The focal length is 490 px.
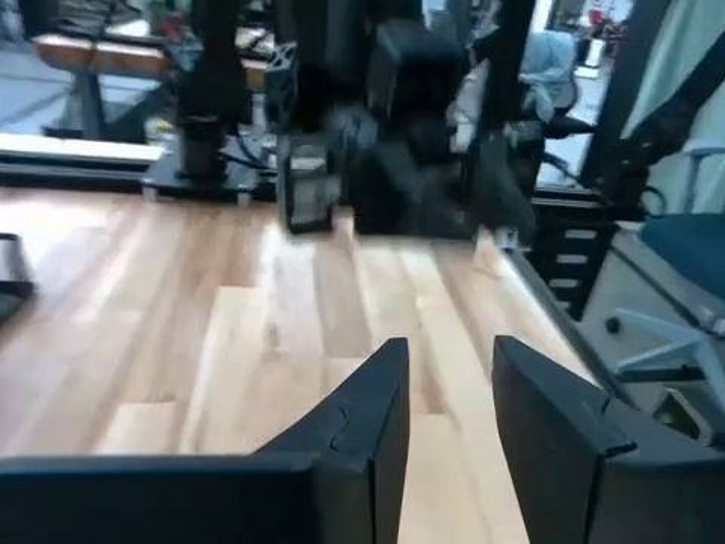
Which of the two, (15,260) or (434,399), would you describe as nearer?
(434,399)

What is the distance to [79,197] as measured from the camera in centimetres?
60.1

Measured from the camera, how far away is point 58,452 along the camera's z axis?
11.97 inches

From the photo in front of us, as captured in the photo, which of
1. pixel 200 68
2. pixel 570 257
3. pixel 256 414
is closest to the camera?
pixel 256 414

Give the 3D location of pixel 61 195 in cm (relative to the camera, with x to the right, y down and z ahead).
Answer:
(-34.4, -8.8, 60.0)

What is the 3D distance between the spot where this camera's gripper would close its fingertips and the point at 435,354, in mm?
306

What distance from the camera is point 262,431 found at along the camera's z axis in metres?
0.327

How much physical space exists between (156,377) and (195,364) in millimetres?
27

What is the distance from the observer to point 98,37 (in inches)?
62.25

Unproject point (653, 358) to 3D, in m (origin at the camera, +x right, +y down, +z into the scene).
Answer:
(1.033, 0.309, 1.631)

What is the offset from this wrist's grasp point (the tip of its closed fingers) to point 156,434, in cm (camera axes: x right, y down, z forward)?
(-15.0, 8.2, 21.2)

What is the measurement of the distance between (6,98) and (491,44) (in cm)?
415.4

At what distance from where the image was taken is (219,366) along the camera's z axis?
1.234ft

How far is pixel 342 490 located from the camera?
0.141ft

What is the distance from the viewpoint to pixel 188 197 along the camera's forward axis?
61.8 cm

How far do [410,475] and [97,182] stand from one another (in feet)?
1.701

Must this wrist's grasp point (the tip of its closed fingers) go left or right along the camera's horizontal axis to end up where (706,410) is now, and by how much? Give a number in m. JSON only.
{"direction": "right", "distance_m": 0.201}

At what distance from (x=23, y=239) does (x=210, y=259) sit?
17.8cm

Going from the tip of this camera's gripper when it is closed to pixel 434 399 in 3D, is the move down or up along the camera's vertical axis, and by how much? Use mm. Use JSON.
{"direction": "down", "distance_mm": 75}

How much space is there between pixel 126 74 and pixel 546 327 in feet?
4.922

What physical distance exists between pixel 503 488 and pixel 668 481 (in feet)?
0.944

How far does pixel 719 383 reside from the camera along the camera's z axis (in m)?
1.533

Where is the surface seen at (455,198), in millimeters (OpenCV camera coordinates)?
(53, -41, 272)

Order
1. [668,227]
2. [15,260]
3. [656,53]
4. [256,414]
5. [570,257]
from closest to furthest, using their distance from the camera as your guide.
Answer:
1. [256,414]
2. [15,260]
3. [570,257]
4. [668,227]
5. [656,53]

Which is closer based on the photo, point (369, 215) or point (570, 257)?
point (369, 215)

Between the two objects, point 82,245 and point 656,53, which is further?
point 656,53

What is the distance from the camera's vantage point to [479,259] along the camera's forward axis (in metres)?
0.562
